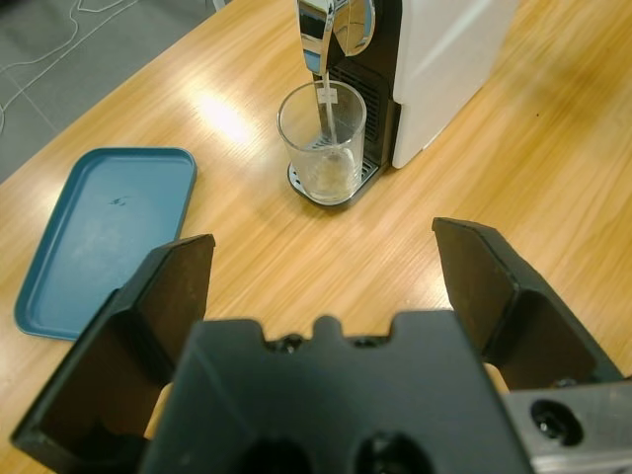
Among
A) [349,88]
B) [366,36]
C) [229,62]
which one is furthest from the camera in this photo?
[229,62]

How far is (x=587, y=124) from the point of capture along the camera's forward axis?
12.89 inches

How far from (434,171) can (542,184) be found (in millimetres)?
112

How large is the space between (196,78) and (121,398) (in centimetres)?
47.6

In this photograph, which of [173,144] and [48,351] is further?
[173,144]

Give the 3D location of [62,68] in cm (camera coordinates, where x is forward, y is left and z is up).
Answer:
(170.3, 156.3, 112.8)

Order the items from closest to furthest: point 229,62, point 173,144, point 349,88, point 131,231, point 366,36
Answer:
point 366,36 → point 349,88 → point 131,231 → point 173,144 → point 229,62

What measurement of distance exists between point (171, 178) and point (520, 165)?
0.41 meters

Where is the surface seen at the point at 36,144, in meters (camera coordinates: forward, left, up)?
(1.492, 1.500, 0.583)

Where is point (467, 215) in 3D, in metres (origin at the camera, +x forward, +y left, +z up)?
(0.306, -0.152, 0.042)

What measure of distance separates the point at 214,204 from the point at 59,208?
0.20 metres

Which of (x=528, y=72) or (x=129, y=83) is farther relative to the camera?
(x=129, y=83)

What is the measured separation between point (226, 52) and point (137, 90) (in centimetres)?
14.1

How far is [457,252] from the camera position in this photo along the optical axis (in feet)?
0.34

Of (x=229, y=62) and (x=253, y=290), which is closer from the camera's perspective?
(x=253, y=290)

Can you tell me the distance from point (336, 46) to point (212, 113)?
261 mm

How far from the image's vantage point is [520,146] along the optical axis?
0.33m

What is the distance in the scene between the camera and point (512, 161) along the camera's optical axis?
0.32m

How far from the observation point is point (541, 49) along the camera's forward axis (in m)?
0.37

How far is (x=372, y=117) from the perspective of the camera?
0.26m

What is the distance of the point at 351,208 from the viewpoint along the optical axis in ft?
1.07

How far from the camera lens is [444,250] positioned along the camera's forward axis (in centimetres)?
11.3

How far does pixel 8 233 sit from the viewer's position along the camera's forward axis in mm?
362
